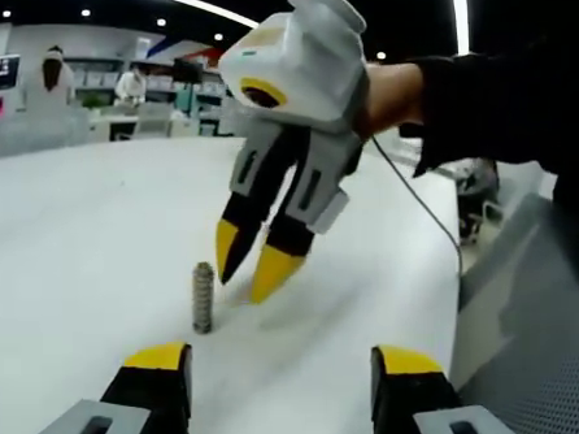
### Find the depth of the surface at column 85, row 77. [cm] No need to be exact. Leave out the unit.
287

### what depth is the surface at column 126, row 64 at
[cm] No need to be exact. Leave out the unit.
332

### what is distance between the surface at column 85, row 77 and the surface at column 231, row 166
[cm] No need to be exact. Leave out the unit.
406

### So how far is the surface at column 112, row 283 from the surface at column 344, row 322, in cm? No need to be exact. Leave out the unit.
22

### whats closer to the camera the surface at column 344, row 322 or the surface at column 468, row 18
surface at column 344, row 322

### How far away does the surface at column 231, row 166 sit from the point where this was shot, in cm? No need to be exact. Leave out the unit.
77

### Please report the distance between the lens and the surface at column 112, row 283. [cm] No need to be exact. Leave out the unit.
22

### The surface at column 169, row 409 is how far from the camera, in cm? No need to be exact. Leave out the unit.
6

